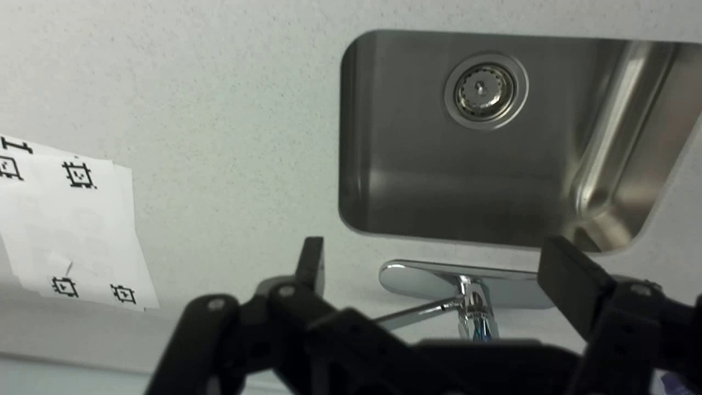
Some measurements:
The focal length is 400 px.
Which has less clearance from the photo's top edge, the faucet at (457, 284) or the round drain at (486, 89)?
The round drain.

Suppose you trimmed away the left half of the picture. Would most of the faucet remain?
Yes.

